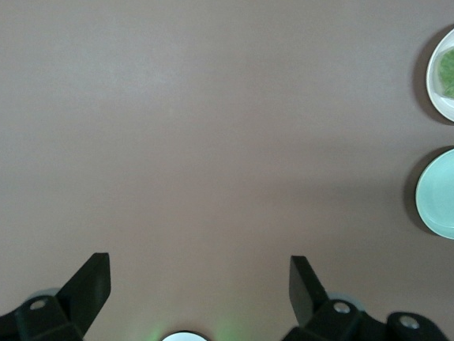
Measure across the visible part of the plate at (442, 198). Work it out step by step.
Physical span ≈ 17.1 cm
Edge pixels: (442, 154), (442, 236)
Span in the image = 236 - 154 = 82 px
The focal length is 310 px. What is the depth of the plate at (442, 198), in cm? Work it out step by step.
Depth = focal length × physical span / span in the image = 310 × 17.1 / 82 = 64.6 cm
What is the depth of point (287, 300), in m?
0.69
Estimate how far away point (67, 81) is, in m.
0.62
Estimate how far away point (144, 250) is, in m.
0.68
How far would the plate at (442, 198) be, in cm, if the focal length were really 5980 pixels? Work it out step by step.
Depth = focal length × physical span / span in the image = 5980 × 17.1 / 82 = 1247.0 cm
